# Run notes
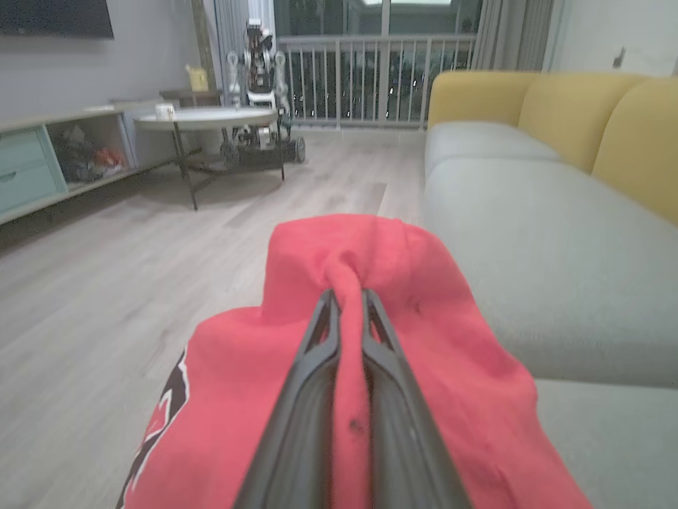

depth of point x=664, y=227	0.76 metres
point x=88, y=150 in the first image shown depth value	2.03 metres
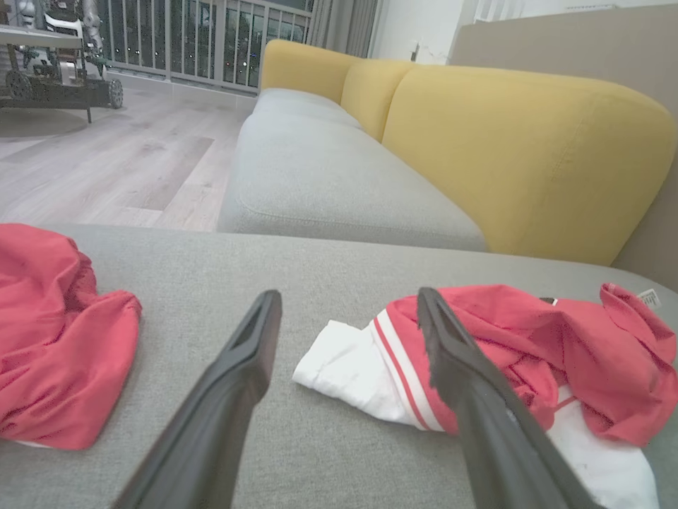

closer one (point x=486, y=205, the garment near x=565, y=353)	the garment near x=565, y=353
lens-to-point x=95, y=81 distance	2.43 metres
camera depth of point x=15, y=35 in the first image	1.67 metres
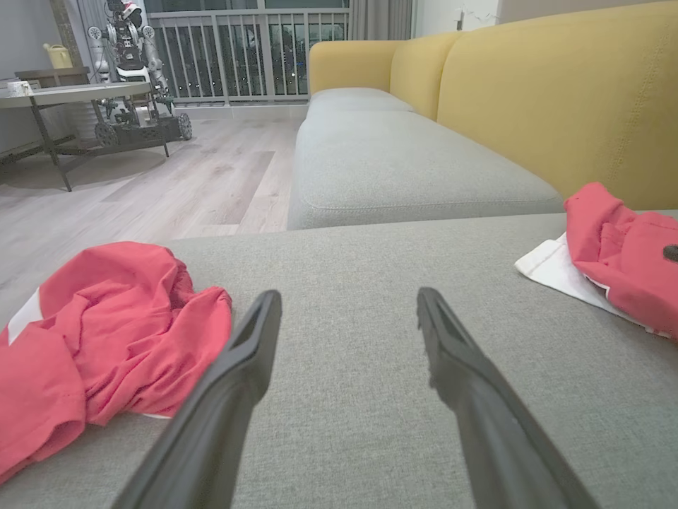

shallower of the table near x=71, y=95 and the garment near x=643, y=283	the garment
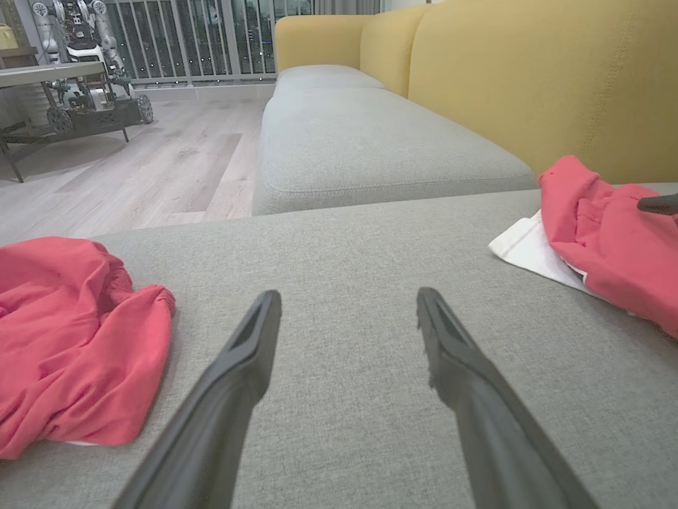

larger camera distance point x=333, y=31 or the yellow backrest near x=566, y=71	point x=333, y=31
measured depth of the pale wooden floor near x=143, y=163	1.86 metres
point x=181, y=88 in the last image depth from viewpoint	3.58 metres
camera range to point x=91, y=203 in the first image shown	2.09 metres
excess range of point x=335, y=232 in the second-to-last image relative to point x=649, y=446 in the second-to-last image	0.28 metres
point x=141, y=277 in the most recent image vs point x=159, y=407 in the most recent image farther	point x=141, y=277 in the most recent image
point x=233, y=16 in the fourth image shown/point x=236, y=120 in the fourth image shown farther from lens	point x=233, y=16 in the fourth image shown
